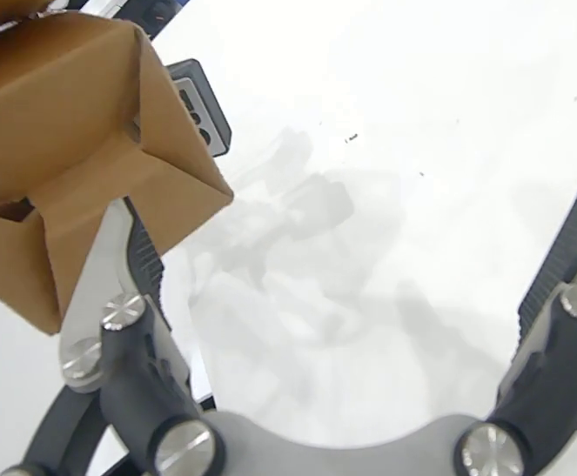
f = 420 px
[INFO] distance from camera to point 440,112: 30 cm.
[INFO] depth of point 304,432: 29 cm.
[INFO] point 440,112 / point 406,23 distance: 11 cm.
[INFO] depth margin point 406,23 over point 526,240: 11 cm.
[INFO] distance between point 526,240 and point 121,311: 23 cm.
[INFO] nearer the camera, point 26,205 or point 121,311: Point 121,311.
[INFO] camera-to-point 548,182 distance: 24 cm.
